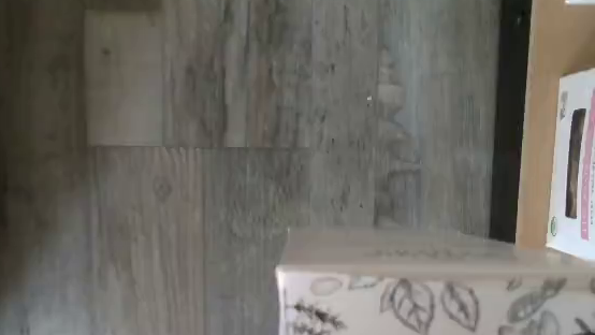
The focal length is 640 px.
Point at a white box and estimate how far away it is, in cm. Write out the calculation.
Position in the image: (571, 193)
Edge pixels: (570, 75), (570, 253)
Apparent size = 253 - 75 = 178 px
Actual size ≈ 12.0 cm
Distance = focal length * actual size / apparent size = 640 * 12.0 / 178 = 43.1 cm
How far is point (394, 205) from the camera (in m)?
0.542
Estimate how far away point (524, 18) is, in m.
0.473
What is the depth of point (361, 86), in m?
0.532
